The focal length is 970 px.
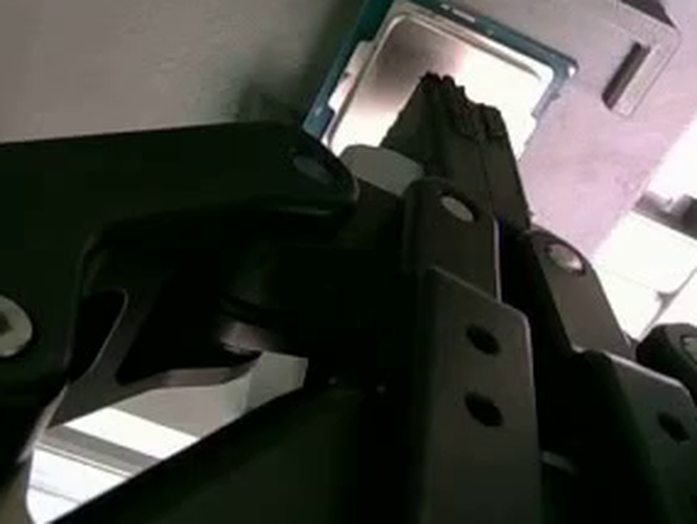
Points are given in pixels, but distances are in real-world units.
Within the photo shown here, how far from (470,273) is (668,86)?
3.42 inches

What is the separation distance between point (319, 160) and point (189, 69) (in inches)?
2.68

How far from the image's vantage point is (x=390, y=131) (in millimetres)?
161

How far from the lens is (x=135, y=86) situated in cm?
17.9

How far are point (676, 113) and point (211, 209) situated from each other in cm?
11.1

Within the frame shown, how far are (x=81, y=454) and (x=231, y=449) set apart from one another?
0.179 meters

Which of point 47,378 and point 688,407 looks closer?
point 47,378

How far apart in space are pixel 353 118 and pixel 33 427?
10.1 centimetres

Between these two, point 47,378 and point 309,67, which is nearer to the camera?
point 47,378

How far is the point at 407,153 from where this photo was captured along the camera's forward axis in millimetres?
151

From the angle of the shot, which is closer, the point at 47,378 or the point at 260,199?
the point at 47,378

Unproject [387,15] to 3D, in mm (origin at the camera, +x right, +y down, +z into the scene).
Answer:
(6, -40, 155)

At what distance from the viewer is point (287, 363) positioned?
0.111 meters

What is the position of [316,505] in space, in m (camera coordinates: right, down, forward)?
(-0.002, 0.019, 0.077)

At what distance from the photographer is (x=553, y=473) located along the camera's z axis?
94mm

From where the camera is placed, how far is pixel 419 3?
0.155m

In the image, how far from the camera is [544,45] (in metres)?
0.161

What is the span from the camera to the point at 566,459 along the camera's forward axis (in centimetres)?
9.8

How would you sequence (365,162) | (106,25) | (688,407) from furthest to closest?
(106,25)
(365,162)
(688,407)

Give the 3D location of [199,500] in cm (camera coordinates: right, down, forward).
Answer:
(-1.1, 1.8, 7.3)

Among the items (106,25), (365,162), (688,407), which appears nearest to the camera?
(688,407)

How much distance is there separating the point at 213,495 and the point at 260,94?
11.5 cm

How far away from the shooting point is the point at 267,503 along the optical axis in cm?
7.5
